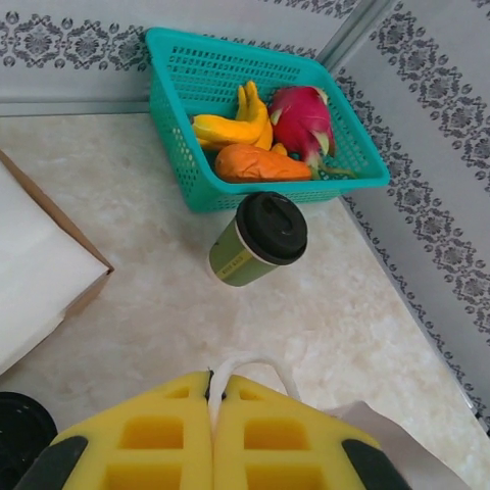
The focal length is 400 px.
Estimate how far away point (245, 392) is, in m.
0.082
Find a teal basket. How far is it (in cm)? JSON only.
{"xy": [199, 70], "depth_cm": 59.4}
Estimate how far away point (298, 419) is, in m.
0.071
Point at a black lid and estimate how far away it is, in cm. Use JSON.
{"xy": [272, 224], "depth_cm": 42.5}
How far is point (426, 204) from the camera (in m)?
0.684
